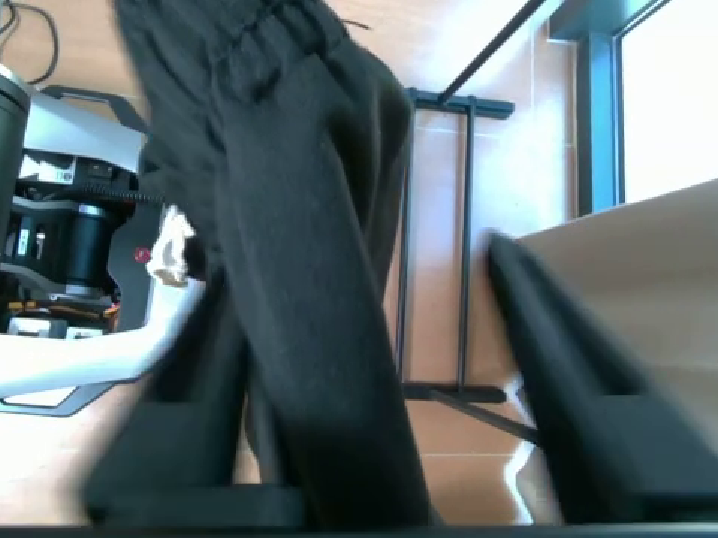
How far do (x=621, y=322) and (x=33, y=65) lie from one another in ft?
4.47

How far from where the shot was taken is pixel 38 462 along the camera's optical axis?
3.203 feet

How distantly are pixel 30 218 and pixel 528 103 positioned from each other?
1198mm

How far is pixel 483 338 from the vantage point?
1.21m

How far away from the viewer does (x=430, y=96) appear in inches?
47.82

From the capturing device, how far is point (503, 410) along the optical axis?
119.7 cm

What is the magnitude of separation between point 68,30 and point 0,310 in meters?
0.67

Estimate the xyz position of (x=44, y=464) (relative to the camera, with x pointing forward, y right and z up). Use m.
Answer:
(0.978, -0.664, -0.412)

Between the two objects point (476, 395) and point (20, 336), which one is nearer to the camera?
point (20, 336)

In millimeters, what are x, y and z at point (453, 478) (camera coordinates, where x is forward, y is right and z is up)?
(1161, 227, -505)

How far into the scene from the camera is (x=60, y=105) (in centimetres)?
84.0

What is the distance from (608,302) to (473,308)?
329 millimetres

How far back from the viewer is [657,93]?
1185 millimetres

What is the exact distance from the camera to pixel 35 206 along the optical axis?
83.8 centimetres

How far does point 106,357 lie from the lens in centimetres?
81.4

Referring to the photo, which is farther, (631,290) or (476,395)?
(476,395)

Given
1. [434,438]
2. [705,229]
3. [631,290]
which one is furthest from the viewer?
[434,438]

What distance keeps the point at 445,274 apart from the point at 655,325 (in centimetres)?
48.9

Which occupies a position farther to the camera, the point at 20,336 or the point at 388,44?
the point at 388,44

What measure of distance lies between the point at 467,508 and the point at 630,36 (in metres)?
1.28

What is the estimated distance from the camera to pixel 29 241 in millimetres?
808

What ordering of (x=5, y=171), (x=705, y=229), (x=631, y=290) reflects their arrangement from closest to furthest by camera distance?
1. (x=5, y=171)
2. (x=705, y=229)
3. (x=631, y=290)

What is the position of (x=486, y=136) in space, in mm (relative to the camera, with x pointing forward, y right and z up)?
(1267, 332, 347)
